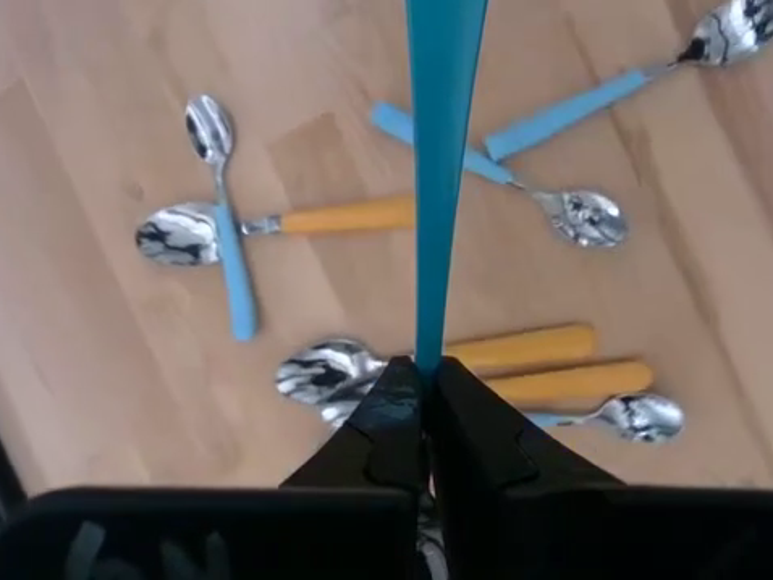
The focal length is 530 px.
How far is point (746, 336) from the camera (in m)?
0.283
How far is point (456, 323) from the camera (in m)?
0.318
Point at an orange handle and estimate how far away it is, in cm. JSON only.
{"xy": [604, 380], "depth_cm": 29.7}
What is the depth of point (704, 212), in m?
0.281
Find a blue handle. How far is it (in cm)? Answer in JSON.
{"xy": [532, 130], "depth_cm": 28.8}
